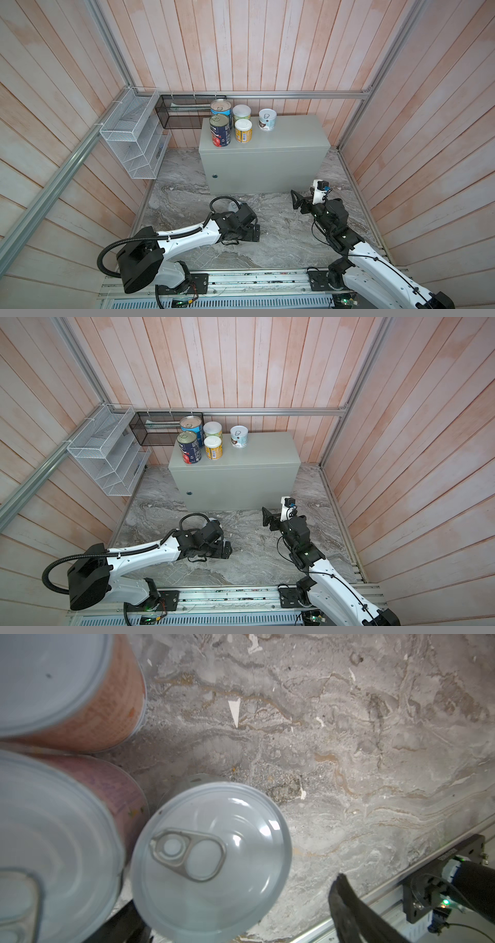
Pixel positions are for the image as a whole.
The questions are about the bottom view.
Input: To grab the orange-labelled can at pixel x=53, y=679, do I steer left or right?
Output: left
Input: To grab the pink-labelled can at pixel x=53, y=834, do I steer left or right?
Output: left
